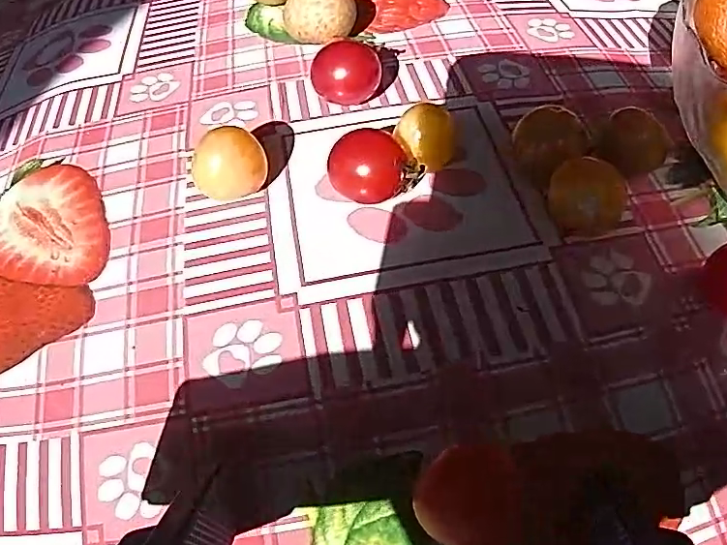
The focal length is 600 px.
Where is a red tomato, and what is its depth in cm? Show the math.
Location: (463, 498)
Opposite edges: (412, 499), (520, 499)
Apparent span = 520 − 412 = 108 px
Actual span ≈ 2.0 cm
Distance from the camera = focal length × actual span ÷ apparent span = 600 × 2.0 ÷ 108 = 11.1 cm
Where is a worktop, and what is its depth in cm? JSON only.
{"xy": [245, 256], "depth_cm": 15.9}
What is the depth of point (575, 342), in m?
0.144
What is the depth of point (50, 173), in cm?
17.8
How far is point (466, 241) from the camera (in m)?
0.161
